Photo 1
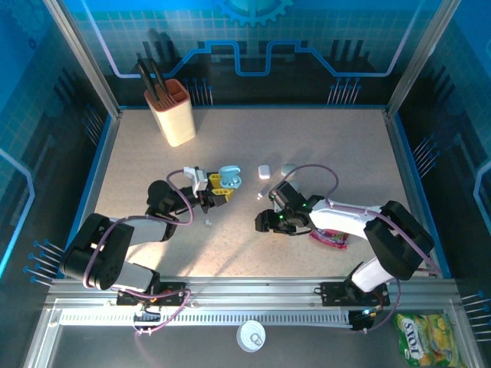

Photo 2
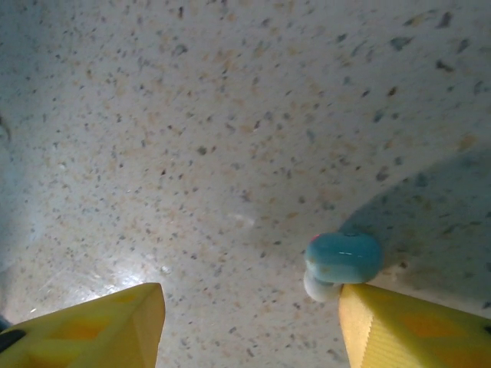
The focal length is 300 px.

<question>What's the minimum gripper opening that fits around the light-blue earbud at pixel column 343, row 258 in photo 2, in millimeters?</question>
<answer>16 mm</answer>
